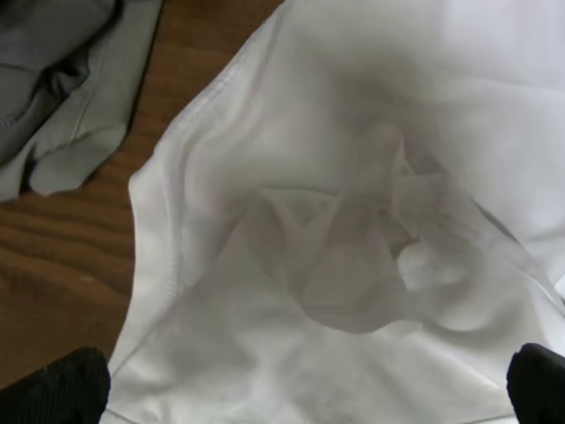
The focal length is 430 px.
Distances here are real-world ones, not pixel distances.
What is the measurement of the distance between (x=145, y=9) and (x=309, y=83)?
98mm

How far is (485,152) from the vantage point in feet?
0.717

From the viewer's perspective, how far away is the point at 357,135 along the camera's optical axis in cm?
22.4

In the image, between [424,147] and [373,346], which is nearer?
[373,346]

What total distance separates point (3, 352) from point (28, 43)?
0.462ft

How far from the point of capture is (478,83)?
0.751 feet

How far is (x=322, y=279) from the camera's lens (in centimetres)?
20.5

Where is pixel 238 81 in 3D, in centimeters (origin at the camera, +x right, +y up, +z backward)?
(-2.3, 7.1, -23.4)

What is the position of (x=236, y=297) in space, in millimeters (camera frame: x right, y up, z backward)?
(-22, -41, -205)

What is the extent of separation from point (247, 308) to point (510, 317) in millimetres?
127

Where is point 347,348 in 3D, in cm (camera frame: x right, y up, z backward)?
(3.1, -6.4, -19.7)

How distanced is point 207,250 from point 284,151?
0.064 metres

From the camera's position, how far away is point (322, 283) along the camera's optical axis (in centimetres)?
20.5

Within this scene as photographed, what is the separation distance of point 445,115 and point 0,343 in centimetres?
24.7

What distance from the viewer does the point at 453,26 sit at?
0.782 ft

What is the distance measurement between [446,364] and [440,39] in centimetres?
17.5

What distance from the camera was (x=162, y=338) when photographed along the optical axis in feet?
0.660

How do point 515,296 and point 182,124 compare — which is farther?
point 182,124

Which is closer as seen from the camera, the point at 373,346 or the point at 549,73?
the point at 373,346

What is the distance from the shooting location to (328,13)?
9.57 inches

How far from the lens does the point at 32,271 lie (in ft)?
0.694
